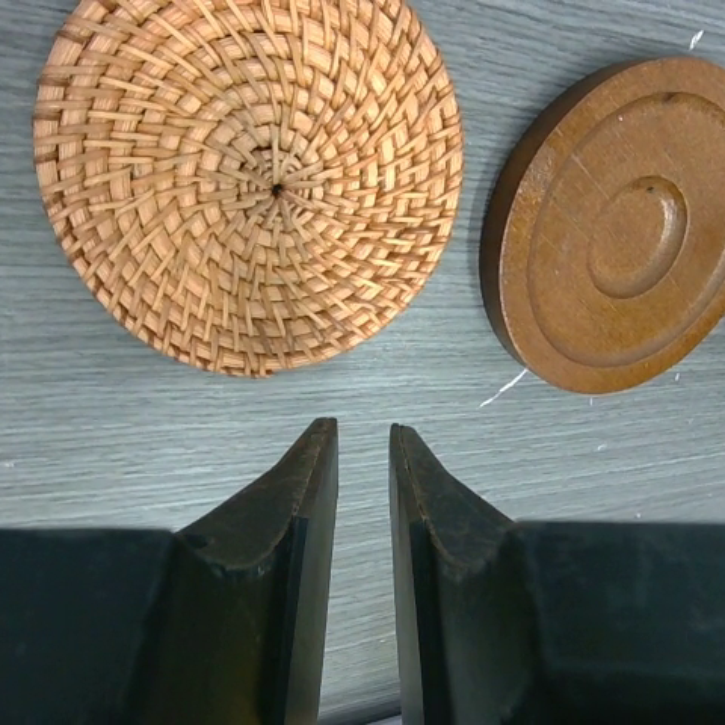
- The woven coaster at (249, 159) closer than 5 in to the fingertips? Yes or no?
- yes
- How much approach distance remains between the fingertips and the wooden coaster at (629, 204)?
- 3.1 in
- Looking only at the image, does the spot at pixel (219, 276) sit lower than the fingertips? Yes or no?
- no
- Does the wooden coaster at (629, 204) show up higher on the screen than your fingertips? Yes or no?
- yes
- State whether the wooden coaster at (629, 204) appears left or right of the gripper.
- right
